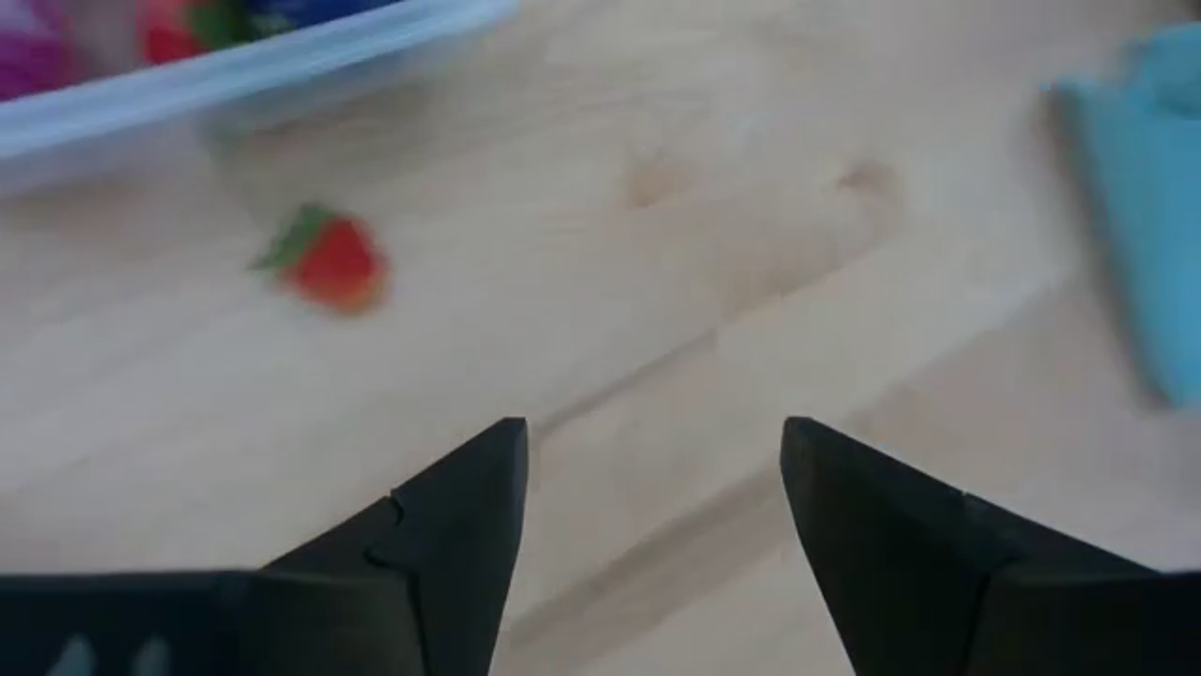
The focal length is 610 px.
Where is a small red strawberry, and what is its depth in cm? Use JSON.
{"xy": [323, 256], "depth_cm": 17.4}
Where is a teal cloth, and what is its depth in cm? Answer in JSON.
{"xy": [1132, 121], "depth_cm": 24.6}
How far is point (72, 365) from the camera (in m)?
0.156
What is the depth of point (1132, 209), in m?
0.242
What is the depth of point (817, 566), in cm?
9.3
